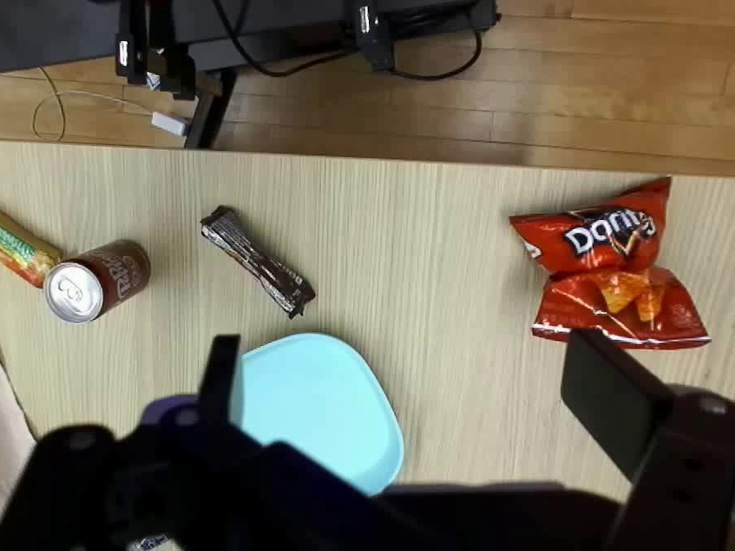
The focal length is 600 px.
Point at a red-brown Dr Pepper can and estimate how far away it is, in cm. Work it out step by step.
Pixel: (98, 277)
Opposite edges: (81, 253), (113, 306)
Size in pixels = √((113 - 81)² + (306 - 253)²) = 62 px
True size ≈ 5.2 cm
Distance from the camera = focal length · true size / size in pixels = 600 · 5.2 / 62 = 50.3 cm
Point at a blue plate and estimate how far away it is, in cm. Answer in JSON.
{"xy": [313, 404], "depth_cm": 60.9}
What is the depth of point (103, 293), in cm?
50.5
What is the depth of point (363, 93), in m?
1.222
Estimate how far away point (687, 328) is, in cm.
46.8
